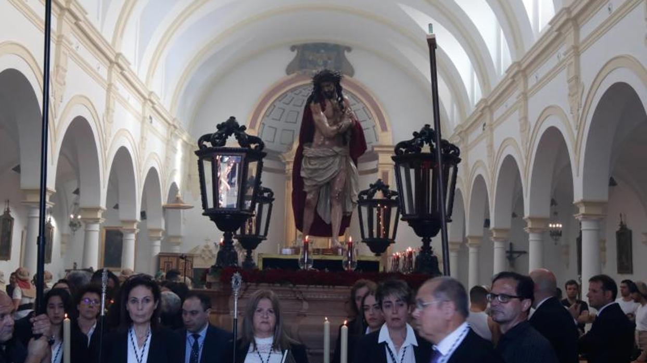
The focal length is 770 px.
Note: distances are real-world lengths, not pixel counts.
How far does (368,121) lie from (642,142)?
1046 cm

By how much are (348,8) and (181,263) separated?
367 inches

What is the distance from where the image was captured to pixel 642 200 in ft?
68.1

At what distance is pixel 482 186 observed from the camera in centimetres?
2253

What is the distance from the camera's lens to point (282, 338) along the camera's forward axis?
4520mm

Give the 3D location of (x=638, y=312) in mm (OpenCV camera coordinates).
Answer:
(3968, 1653, 9633)

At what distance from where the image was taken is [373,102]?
2634cm

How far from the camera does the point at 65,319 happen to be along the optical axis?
4.23 metres

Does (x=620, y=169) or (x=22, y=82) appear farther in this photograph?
(x=620, y=169)

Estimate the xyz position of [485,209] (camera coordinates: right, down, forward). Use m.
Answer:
(5.67, 0.99, 26.72)

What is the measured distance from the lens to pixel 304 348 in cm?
467

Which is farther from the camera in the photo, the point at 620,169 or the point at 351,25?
the point at 351,25

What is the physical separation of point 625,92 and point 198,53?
1408 centimetres

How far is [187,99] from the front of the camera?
82.9 feet

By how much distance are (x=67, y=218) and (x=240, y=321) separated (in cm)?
2036

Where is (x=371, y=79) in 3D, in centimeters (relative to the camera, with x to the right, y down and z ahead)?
(168, -354, 2652)

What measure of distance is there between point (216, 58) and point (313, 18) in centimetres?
336

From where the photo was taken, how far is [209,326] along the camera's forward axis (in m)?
5.20

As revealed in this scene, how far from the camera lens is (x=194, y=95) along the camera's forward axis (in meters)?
25.5

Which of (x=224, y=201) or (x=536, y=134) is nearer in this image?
(x=224, y=201)

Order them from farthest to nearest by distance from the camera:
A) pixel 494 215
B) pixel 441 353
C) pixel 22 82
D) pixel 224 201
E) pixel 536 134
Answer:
1. pixel 494 215
2. pixel 536 134
3. pixel 22 82
4. pixel 224 201
5. pixel 441 353

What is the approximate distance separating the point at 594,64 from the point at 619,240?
33.4 ft

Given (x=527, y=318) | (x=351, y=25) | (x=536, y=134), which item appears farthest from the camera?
(x=351, y=25)
